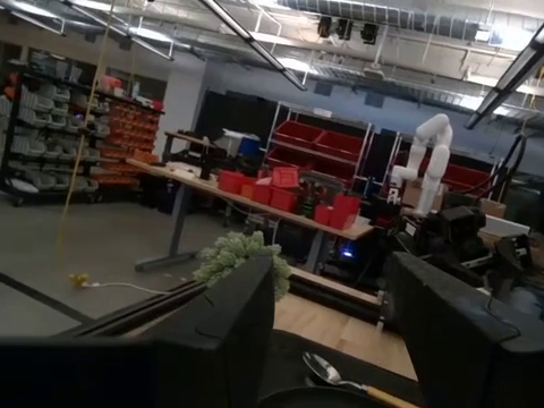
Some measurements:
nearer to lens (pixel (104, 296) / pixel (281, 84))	Pixel (104, 296)
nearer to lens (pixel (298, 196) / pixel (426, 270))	Pixel (426, 270)
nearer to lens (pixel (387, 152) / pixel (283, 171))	Pixel (283, 171)
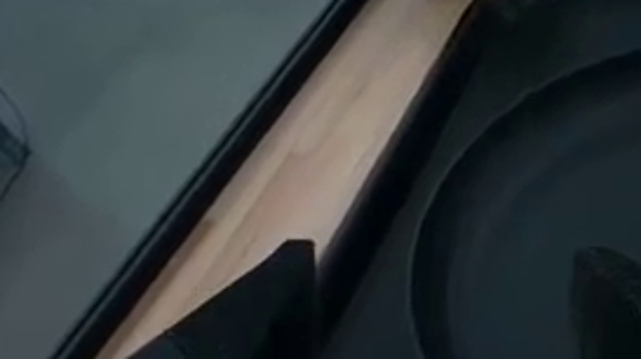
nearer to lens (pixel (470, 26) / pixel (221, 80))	Pixel (470, 26)
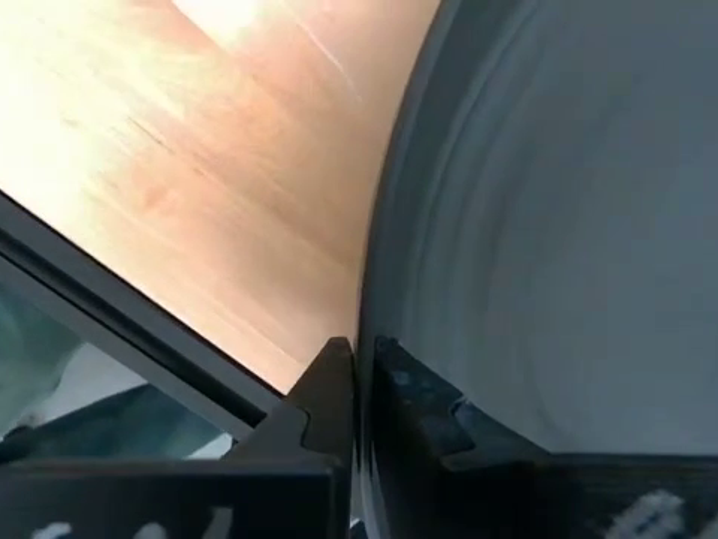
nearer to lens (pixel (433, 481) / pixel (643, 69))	Pixel (433, 481)
